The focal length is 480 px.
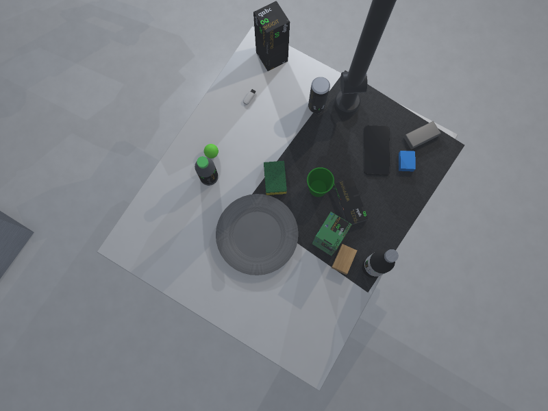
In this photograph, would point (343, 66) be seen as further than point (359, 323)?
Yes

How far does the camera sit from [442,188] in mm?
2192

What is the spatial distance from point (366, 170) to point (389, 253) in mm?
357

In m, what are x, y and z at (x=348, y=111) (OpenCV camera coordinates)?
(0.222, -0.279, 1.432)

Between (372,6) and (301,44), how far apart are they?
4.762 ft

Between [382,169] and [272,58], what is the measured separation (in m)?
0.467

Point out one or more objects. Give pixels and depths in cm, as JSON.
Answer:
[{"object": "ball", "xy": [211, 151], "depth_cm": 139.3}, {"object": "sponge", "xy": [275, 177], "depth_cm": 138.6}, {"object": "plate", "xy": [257, 234], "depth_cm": 137.1}, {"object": "box", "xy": [271, 35], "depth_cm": 132.5}]

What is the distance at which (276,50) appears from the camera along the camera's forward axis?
1411 mm

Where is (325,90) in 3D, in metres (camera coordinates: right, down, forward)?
(0.144, -0.319, 1.337)

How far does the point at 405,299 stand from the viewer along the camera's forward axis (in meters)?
2.072

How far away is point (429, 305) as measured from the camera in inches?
81.30

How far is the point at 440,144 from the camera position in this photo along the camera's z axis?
144.0 cm

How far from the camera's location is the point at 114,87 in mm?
2318

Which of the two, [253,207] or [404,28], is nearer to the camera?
[253,207]

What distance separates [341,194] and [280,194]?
0.176 meters

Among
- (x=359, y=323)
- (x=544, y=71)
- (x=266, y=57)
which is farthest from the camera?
(x=544, y=71)

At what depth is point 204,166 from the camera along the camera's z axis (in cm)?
128.6

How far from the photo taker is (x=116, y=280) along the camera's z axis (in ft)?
6.868
